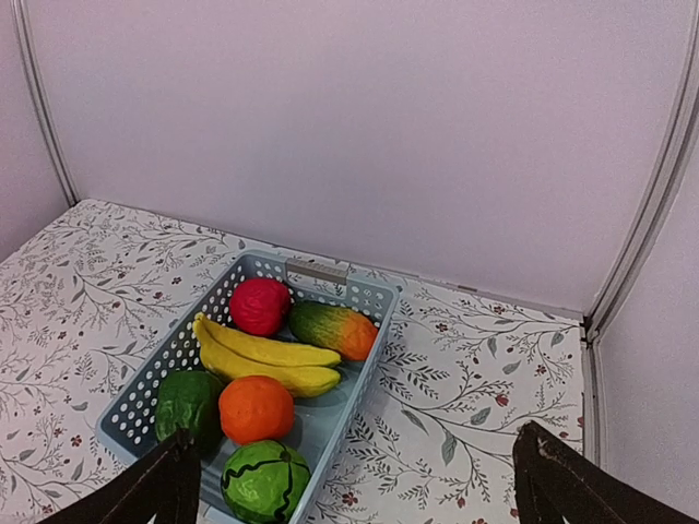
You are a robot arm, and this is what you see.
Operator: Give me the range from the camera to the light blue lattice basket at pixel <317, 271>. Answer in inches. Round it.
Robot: ~17 in
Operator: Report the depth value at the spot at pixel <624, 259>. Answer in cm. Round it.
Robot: ~41 cm
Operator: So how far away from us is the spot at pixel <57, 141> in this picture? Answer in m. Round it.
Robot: ~0.70 m
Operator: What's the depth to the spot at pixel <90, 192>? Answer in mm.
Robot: ~774 mm
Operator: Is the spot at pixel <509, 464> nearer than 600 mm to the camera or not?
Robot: Yes
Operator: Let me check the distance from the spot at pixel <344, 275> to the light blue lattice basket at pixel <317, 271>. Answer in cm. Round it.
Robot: ~3 cm
